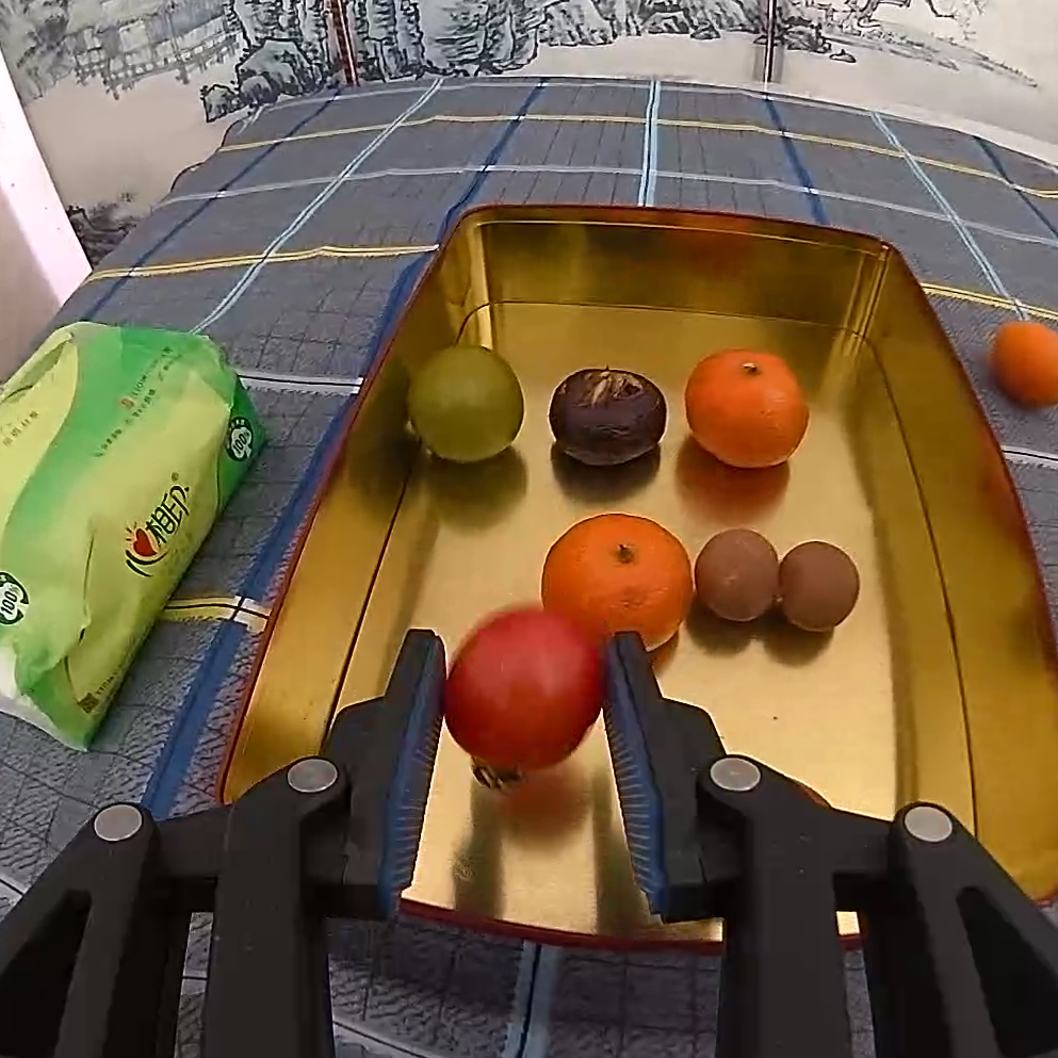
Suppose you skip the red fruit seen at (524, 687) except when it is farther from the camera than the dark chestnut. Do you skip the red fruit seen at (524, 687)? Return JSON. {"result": "yes"}
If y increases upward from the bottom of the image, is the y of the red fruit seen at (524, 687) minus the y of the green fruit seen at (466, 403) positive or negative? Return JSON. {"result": "negative"}
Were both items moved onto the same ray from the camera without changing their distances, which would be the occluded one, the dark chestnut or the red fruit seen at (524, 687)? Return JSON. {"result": "the dark chestnut"}
